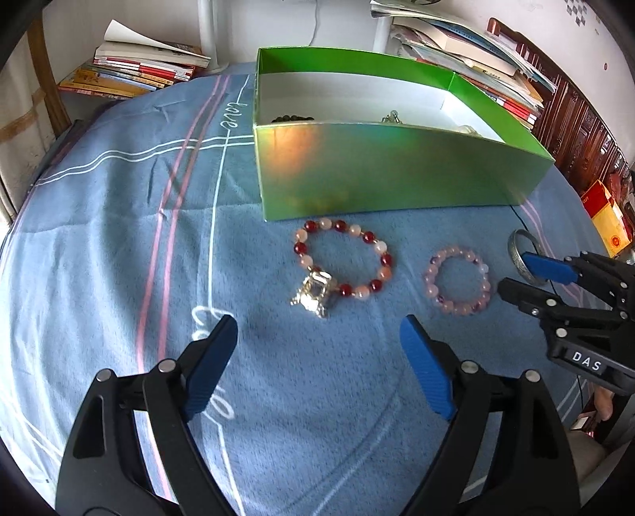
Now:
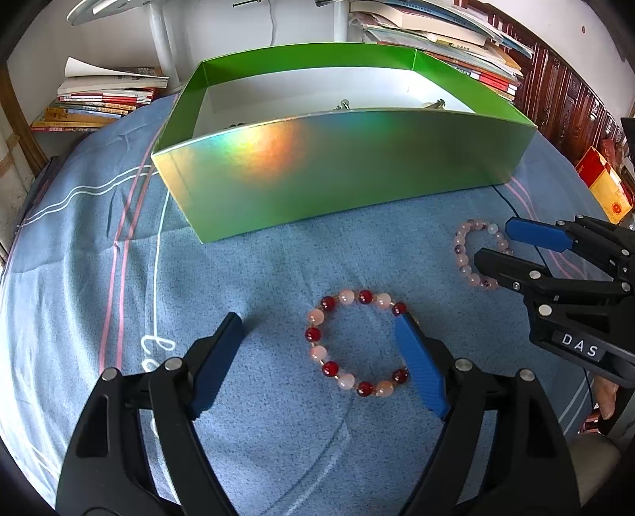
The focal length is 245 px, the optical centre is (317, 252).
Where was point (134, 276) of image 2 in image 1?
[185, 245]
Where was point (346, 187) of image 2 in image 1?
[404, 190]
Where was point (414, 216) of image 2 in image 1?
[449, 222]
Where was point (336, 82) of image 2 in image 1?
[380, 91]
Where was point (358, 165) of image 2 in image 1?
[419, 173]
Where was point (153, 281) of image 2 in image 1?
[209, 252]
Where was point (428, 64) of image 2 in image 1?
[463, 87]
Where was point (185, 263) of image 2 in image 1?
[245, 237]
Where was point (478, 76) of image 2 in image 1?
[503, 103]
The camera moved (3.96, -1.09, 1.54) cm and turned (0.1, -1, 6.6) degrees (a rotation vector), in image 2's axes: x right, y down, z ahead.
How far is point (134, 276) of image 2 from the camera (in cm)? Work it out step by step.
Match in image 1: (185, 245)
Lens distortion: too large to triangulate
Depth: about 13.3 cm
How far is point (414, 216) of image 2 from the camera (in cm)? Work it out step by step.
Match in image 1: (449, 222)
Lens distortion: too large to triangulate
Depth: about 15.8 cm
